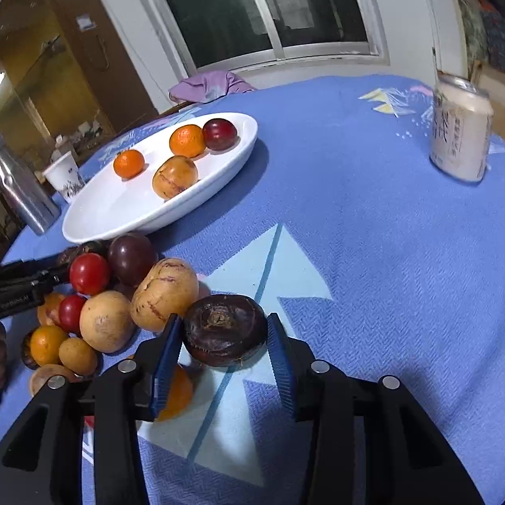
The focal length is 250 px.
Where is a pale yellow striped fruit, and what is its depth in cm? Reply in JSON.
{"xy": [166, 294], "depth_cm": 12.6}
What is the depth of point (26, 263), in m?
0.213
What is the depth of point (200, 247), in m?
0.188
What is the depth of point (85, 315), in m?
0.142
